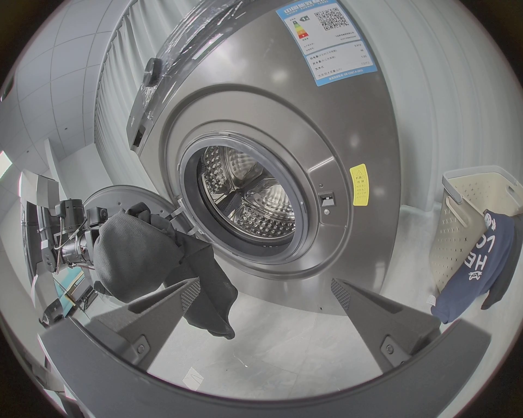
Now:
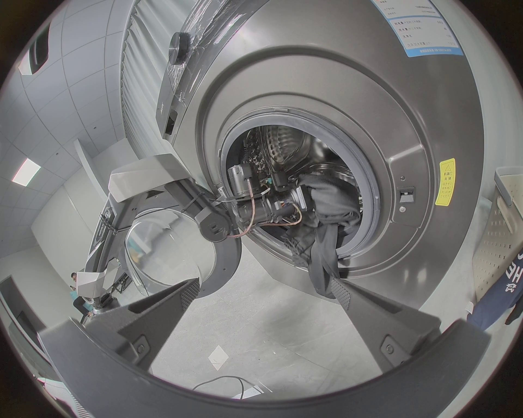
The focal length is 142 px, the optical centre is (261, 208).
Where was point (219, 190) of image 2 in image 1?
[179, 201]
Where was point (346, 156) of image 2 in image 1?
[273, 170]
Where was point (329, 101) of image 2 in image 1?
[258, 127]
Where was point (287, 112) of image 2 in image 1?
[228, 136]
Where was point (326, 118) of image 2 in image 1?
[256, 140]
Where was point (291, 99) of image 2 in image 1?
[232, 125]
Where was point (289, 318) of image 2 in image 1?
[253, 327]
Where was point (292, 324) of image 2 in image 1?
[256, 332]
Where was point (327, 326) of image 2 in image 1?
[290, 331]
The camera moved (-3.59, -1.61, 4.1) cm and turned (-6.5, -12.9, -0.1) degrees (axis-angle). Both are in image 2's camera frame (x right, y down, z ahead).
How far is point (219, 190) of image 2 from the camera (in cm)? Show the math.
Match in image 1: (179, 201)
Lens distortion: too large to triangulate
Depth by eye ≈ 38.4 cm
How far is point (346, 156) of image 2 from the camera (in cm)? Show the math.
Match in image 1: (273, 170)
Lens distortion: too large to triangulate
Depth by eye ≈ 13.9 cm
